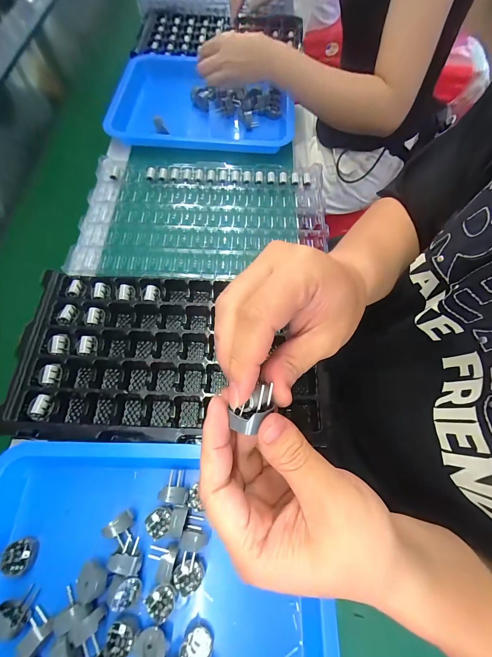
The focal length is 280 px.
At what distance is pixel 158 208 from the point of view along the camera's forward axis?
0.445 metres

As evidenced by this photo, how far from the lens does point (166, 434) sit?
0.296m

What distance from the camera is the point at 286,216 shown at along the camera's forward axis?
0.446 m

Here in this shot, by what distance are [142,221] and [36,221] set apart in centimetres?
154.4

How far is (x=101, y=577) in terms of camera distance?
0.260 metres

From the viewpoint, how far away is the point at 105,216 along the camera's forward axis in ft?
1.418

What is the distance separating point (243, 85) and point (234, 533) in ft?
2.219

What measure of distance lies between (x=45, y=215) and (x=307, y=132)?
4.821ft

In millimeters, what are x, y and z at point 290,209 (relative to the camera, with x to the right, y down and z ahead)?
(71, -188, 447)

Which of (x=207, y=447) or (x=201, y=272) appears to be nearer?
(x=207, y=447)

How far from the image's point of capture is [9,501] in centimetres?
27.9

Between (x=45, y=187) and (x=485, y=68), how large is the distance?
6.414ft

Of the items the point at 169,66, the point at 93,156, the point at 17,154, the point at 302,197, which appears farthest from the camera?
the point at 93,156

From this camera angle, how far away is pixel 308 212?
1.468ft

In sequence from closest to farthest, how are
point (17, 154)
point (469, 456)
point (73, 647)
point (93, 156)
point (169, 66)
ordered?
point (469, 456), point (73, 647), point (169, 66), point (17, 154), point (93, 156)

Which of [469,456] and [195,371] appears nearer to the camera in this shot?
[469,456]

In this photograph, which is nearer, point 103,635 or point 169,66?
point 103,635

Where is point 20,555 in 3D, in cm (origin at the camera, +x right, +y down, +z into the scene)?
(-21.5, 21.5, 26.9)

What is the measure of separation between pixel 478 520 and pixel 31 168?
1.834 metres

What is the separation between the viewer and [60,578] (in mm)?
269

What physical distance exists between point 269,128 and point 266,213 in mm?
262

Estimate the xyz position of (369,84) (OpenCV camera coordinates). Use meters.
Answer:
(0.209, -0.411, 0.478)

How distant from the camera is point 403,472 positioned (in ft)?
0.873
